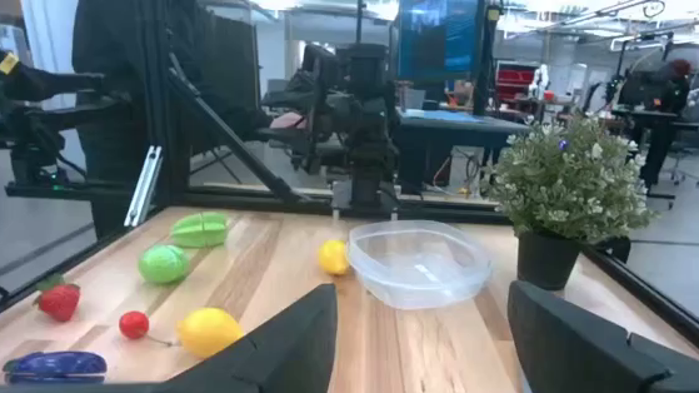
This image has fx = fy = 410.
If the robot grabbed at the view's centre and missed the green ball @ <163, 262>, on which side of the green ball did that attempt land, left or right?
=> right
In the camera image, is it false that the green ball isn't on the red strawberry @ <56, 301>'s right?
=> yes
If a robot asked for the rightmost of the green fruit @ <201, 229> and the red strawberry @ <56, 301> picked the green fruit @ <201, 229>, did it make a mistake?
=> no
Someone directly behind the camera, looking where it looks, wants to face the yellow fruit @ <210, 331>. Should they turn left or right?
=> left
